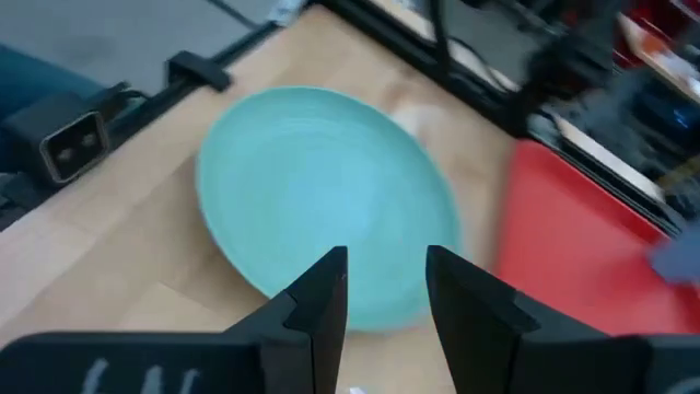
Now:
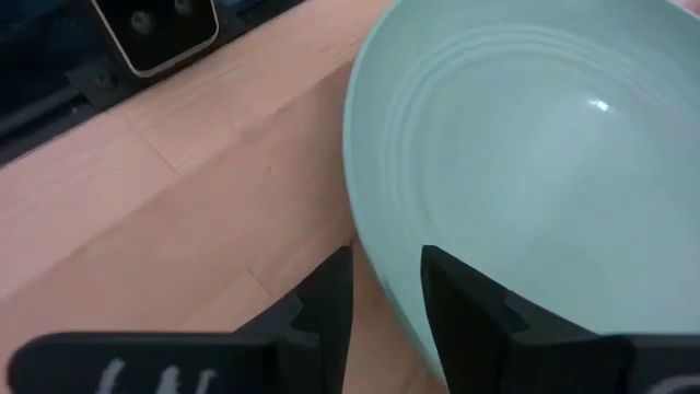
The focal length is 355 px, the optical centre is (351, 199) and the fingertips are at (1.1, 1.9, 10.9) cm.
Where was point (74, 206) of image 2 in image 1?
[29, 268]
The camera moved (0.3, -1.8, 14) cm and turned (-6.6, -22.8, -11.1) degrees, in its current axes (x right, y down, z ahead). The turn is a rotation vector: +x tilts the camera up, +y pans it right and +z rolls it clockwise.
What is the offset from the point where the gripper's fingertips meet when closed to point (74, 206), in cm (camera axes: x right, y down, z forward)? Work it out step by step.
In image 1: (29, 268)
Lens distortion: small
Without the rotation = (29, 268) rotated by (6.6, 22.8, 11.1) degrees = (225, 179)
Disparity in x = 225 - 74 = 151 px
Pixels from centre = 225 - 351 = -126 px
Depth = (focal length * move right - pixels from centre * move ahead) / disparity = (355 * 0.3 - (-126) * 14) / 151 = (106.5 - (-1764)) / 151 = 1870.5 / 151 = 12.4 cm
Right of the camera = (x - centre x) * depth / focal length = (74 - 351) * 12.4 / 355 = -9.7 cm
Down from the camera = (y - centre y) * depth / focal length = (206 - 199) * 12.4 / 355 = 0.2 cm
Offset = (right, down, depth) - fingertips = (-9.7, 0.2, 12.4) - (1.1, 1.9, 10.9) = (-10.8, -1.7, 1.5) cm
Would the fingertips close on that exact spot? no
